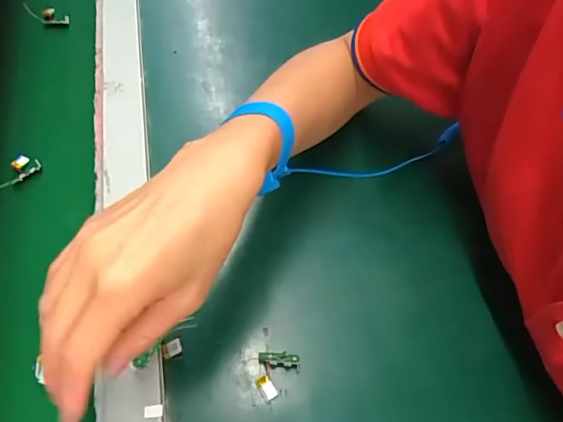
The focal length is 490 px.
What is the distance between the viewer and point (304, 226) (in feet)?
1.329

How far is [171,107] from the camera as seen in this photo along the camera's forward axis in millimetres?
473

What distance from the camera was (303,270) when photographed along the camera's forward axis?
0.398 meters

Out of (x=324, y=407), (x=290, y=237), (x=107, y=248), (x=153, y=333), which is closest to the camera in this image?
(x=107, y=248)

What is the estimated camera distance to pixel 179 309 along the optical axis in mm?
252

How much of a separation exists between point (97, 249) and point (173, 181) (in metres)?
0.050

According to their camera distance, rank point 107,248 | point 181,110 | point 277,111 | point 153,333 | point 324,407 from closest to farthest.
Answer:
point 107,248
point 153,333
point 277,111
point 324,407
point 181,110

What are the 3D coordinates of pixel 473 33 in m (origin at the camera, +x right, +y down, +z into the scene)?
(0.119, -0.112, 0.304)

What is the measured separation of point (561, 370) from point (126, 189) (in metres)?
0.339

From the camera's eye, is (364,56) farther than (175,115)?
No

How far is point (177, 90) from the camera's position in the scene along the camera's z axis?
18.53 inches

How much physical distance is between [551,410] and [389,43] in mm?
273

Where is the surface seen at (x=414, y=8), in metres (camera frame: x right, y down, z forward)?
(0.089, -0.138, 0.324)

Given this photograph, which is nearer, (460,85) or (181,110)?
(460,85)

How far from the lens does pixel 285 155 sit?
0.319 meters

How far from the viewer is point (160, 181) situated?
254 millimetres

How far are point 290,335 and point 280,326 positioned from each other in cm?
1.0

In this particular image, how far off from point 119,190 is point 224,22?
0.229 meters

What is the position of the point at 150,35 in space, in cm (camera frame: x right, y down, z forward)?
(-13.9, -18.6, 49.4)

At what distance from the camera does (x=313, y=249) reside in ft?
1.322

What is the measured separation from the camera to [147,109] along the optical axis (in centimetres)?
47.7

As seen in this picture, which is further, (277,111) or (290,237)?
(290,237)

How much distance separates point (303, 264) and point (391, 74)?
0.162 m
